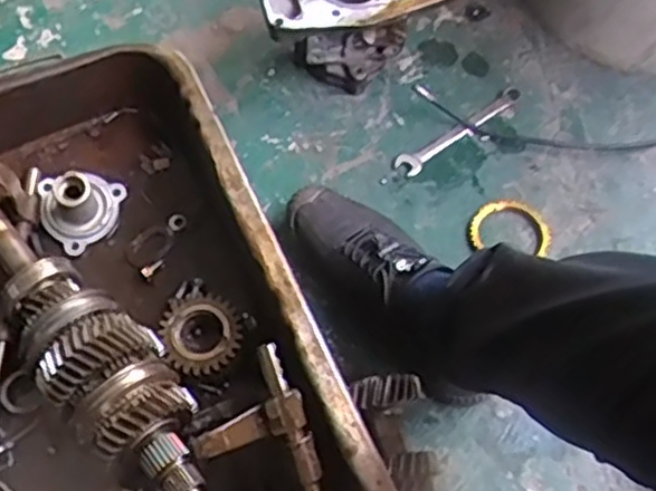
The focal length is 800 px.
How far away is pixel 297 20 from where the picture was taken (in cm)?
76.1

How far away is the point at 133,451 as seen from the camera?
654 mm

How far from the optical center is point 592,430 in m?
0.429

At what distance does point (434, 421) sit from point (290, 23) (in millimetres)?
395

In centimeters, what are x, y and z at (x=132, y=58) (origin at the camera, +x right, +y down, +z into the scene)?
(-18.2, -17.5, 73.7)

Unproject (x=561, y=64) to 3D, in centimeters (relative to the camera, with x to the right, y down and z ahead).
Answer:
(25.5, -19.8, 88.1)

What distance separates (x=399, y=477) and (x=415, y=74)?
444mm

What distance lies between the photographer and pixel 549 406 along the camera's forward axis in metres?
0.466

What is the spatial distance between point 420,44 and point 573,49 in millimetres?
169

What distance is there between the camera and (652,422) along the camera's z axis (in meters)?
0.386

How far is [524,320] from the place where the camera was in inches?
19.11

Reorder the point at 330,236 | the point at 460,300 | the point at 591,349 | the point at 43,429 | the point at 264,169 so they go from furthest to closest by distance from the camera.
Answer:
1. the point at 264,169
2. the point at 330,236
3. the point at 43,429
4. the point at 460,300
5. the point at 591,349

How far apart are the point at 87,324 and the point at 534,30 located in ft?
1.936

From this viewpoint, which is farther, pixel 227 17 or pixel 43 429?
pixel 227 17

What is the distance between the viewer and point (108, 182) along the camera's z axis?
777mm

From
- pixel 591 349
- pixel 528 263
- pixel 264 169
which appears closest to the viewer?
pixel 591 349

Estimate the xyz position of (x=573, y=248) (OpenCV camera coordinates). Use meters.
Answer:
(0.245, 0.003, 0.805)

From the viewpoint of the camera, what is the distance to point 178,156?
763 millimetres

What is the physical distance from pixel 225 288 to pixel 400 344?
183 millimetres

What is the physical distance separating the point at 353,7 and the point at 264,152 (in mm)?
170

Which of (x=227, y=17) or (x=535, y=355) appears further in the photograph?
(x=227, y=17)

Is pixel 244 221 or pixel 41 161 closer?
pixel 244 221

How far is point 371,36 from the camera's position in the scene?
0.802 meters
